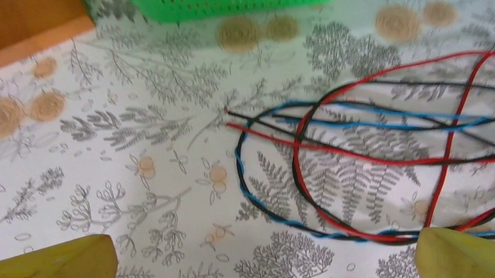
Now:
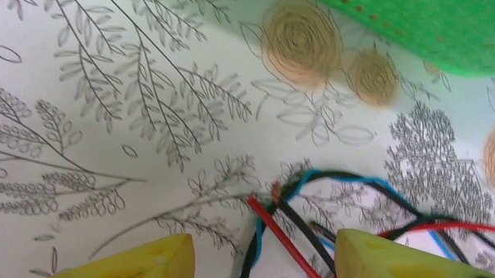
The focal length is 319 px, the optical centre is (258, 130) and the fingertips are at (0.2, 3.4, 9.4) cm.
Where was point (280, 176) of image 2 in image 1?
[253, 90]
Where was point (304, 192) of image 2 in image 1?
[268, 92]
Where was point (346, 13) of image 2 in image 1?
[252, 10]
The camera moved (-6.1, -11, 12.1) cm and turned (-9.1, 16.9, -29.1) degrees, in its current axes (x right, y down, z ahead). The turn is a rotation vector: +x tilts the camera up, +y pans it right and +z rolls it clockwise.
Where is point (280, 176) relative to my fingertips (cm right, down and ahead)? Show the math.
Same point in image 1: (253, 90)
Lens distortion: small
With the camera's turn undone = (253, 90) rotated by (9.1, -16.9, 29.1) degrees = (193, 14)
Shift in y = 14 - 176 = -162 px
Pixels from centre = 14 - 130 = -116 px
Depth = (focal length * move down - pixels from centre * move ahead) / shift = (319 * (-11) - (-116) * 12.1) / (-162) = (-3509 - (-1403.6)) / (-162) = -2105.4 / (-162) = 13.0 cm
Right of the camera = (x - centre x) * depth / focal length = (280 - 258) * 13.0 / 319 = 0.9 cm
Down from the camera = (y - centre y) * depth / focal length = (176 - 130) * 13.0 / 319 = 1.9 cm
Offset = (right, down, depth) - fingertips = (0.9, 1.9, 13.0) - (0.2, 3.4, 9.4) = (0.7, -1.5, 3.6) cm
Is that point where the fingertips would close? no
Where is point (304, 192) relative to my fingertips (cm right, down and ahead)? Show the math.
Same point in image 1: (268, 92)
Lens distortion: small
With the camera's turn undone = (268, 92) rotated by (9.1, -16.9, 29.1) degrees = (207, 25)
Shift in y = 25 - 192 = -167 px
Pixels from centre = 25 - 130 = -105 px
Depth = (focal length * move down - pixels from centre * move ahead) / shift = (319 * (-11) - (-105) * 12.1) / (-167) = (-3509 - (-1270.5)) / (-167) = -2238.5 / (-167) = 13.4 cm
Right of the camera = (x - centre x) * depth / focal length = (304 - 258) * 13.4 / 319 = 1.9 cm
Down from the camera = (y - centre y) * depth / focal length = (192 - 130) * 13.4 / 319 = 2.6 cm
Offset = (right, down, depth) - fingertips = (1.9, 2.6, 13.4) - (0.2, 3.4, 9.4) = (1.7, -0.8, 4.0) cm
Is that point where the fingertips would close? no
